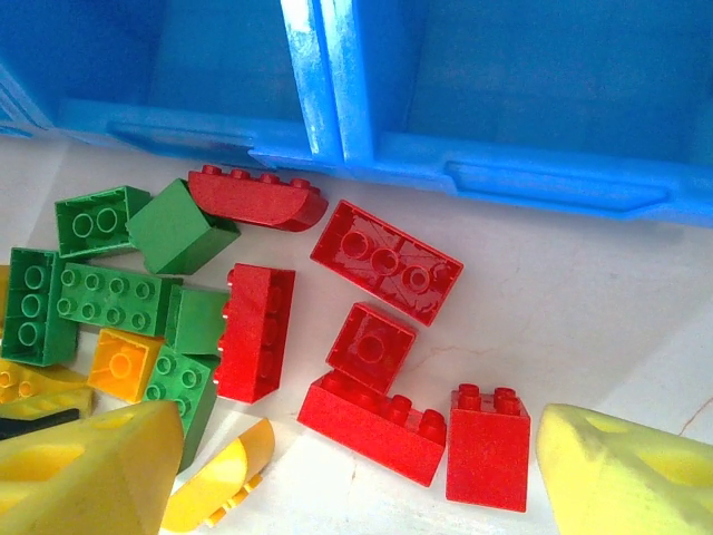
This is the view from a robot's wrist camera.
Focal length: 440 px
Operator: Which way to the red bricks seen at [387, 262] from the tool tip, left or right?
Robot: right
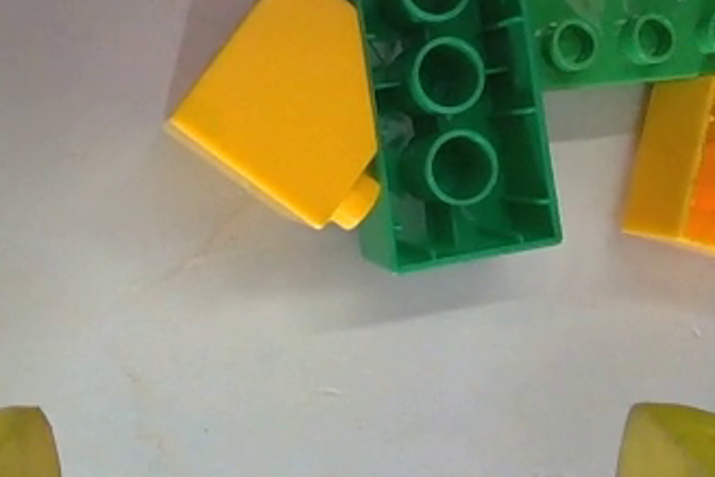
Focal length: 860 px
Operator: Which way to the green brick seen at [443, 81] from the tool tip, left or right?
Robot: right
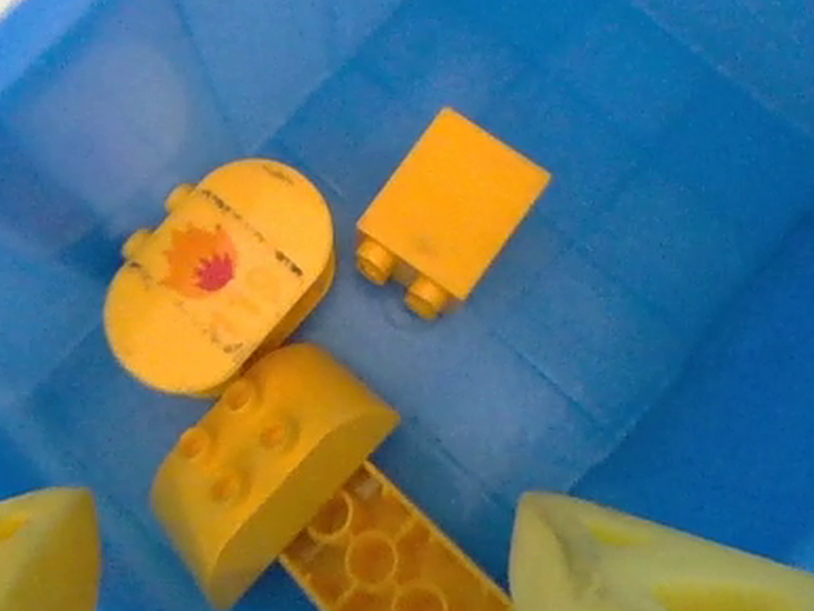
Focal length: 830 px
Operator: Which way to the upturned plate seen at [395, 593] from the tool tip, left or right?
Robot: right
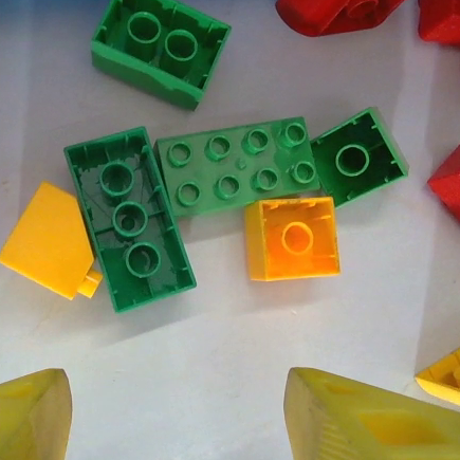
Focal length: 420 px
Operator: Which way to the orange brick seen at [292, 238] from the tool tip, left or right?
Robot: right
